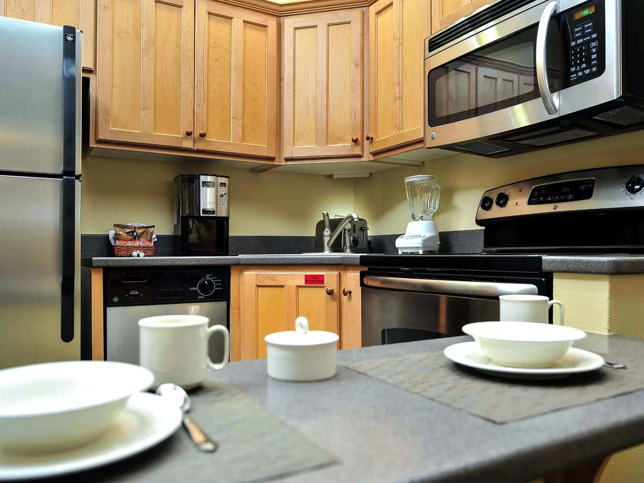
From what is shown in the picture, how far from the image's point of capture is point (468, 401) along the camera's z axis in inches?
20.3

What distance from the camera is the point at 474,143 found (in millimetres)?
2178

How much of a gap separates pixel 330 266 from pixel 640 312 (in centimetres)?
137

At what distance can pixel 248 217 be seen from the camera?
314 centimetres

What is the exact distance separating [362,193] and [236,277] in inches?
46.9

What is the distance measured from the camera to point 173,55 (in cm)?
261

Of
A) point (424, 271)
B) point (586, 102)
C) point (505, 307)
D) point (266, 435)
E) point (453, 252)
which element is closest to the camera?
point (266, 435)

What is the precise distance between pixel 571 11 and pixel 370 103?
1231 millimetres

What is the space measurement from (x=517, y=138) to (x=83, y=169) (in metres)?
2.13

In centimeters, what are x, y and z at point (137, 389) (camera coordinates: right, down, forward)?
(-15, 12, 42)

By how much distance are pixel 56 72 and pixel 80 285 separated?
0.79 meters

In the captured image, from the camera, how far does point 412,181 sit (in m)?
2.66

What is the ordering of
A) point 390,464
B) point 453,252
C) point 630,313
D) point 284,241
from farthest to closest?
point 284,241 → point 453,252 → point 630,313 → point 390,464

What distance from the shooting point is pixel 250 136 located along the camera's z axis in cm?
280

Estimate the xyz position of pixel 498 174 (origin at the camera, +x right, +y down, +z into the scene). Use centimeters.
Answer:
(83, -31, 242)

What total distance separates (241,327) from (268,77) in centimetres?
135

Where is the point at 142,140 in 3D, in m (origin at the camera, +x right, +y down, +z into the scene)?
(-0.87, -0.49, 2.54)

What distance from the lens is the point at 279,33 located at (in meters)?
2.90

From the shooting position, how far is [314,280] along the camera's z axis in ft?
7.97

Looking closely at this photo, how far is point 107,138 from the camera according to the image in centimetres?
246

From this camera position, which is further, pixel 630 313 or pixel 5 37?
pixel 5 37

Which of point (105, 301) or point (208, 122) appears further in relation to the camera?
point (208, 122)

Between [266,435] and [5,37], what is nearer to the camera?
[266,435]
